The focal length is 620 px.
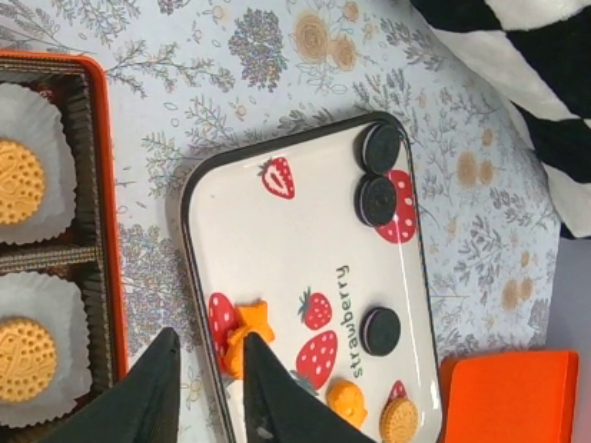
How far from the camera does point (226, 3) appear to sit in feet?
1.513

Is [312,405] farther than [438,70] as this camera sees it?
No

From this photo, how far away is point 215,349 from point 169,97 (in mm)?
184

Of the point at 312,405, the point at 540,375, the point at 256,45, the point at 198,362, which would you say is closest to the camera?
the point at 312,405

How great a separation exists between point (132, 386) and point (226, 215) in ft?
1.191

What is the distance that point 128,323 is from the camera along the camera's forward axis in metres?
0.405

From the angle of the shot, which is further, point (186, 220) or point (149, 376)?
point (186, 220)

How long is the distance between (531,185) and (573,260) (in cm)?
18.6

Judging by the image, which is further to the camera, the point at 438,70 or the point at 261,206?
the point at 438,70

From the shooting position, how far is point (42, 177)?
0.343 metres

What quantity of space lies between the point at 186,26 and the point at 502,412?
1.933 feet

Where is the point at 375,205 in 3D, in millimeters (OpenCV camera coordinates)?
(69, -14, 566)

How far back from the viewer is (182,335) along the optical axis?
1.432ft

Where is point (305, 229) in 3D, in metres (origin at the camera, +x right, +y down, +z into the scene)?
(0.006, 0.007, 0.519)

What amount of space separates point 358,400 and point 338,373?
2.9 cm

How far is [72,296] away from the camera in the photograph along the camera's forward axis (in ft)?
1.174

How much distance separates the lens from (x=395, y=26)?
604mm

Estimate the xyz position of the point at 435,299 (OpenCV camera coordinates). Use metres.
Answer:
(0.145, 0.083, 0.665)

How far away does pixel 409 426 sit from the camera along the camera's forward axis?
614 mm

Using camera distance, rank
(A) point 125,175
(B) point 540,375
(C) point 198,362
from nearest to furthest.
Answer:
(A) point 125,175
(C) point 198,362
(B) point 540,375

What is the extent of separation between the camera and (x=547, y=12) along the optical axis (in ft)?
1.604

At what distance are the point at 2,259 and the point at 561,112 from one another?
0.513 metres

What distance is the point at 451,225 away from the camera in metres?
0.680
